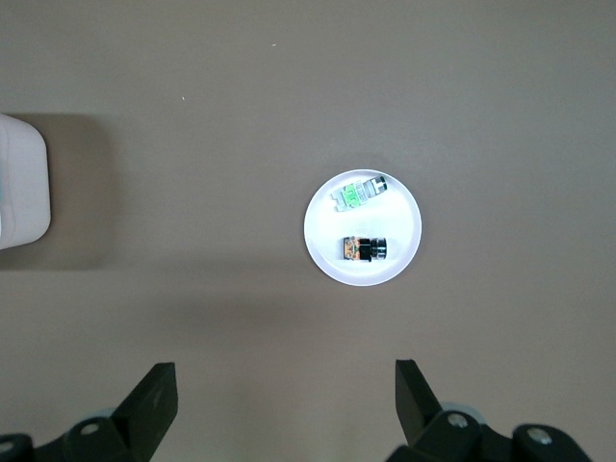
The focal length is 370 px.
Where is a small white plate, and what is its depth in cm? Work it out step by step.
Pixel: (390, 216)
Edge pixels: (304, 227), (421, 227)
Size in pixels = 421 - 304 = 117 px
Physical size ~ 18.4 cm
Depth = focal length * physical size / size in pixels = 370 * 18.4 / 117 = 58.2 cm
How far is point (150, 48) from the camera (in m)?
0.58
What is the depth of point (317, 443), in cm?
63.6
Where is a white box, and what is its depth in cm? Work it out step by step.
Pixel: (24, 175)
Edge pixels: (25, 123), (25, 243)
Size in pixels = 243 - 123 = 120 px
Physical size ~ 17.8 cm
Depth = focal length * physical size / size in pixels = 370 * 17.8 / 120 = 54.9 cm
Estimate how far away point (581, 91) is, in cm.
57.1
